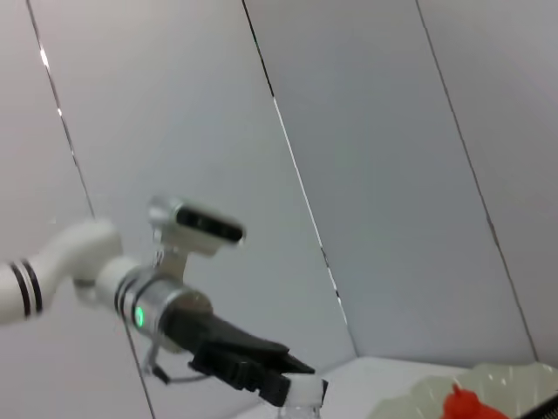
is the camera less than 370 millimeters away from the orange at 467,406
nope
Check: the point at 146,74 nearer than 600 millimeters to camera?
nope
What's the distance to the point at 497,262 from the camera position?
734 millimeters
